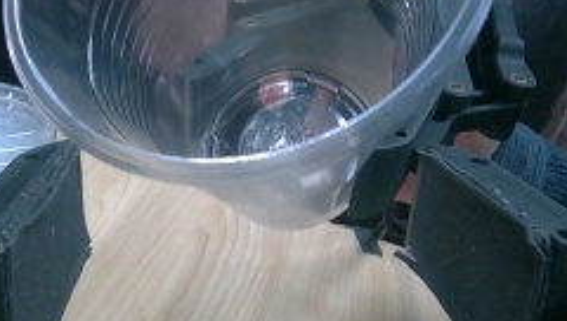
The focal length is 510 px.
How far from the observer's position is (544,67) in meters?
1.29

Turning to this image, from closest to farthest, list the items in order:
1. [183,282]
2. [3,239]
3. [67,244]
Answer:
[3,239]
[67,244]
[183,282]

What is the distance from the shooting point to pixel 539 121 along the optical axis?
1336 millimetres

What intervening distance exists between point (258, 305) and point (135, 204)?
0.16 m

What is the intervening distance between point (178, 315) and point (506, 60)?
0.28 meters

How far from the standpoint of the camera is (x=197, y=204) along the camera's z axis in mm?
512

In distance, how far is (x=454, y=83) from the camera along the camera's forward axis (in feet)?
0.51

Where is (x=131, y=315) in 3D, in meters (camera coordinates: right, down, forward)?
(-0.108, 0.110, 0.351)

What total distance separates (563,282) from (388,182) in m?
0.06

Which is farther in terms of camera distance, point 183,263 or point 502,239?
point 183,263

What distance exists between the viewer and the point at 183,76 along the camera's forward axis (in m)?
0.14

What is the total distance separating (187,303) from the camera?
1.248 feet

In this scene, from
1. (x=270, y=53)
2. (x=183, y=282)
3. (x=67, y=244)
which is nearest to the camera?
(x=67, y=244)

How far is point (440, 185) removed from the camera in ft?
0.32

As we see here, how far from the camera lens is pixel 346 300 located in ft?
1.46

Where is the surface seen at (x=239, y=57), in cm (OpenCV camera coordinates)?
(-1.4, -3.1, 15.5)

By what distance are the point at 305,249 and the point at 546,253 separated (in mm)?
430

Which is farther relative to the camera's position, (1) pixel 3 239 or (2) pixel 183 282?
(2) pixel 183 282

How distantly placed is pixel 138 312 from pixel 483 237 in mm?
315

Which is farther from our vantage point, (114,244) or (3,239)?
(114,244)

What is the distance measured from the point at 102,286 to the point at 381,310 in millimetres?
231

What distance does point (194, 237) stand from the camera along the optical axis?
0.46 m

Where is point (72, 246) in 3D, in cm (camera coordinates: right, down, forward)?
(-3.9, 1.6, 8.9)
